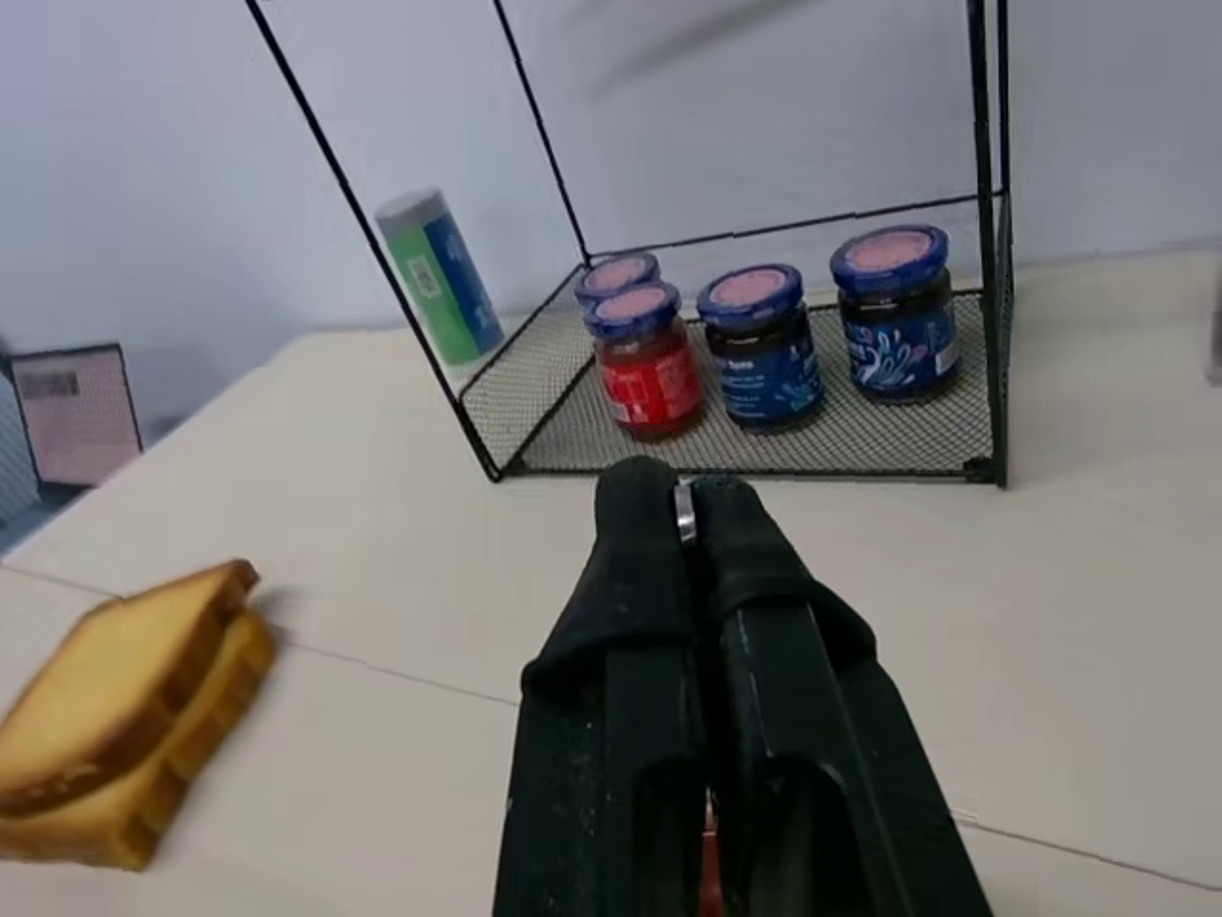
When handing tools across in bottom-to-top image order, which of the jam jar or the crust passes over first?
the crust
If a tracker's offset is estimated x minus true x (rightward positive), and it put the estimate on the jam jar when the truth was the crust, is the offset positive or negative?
positive
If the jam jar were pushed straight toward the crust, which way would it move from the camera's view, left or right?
left
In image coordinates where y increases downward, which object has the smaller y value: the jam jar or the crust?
the jam jar
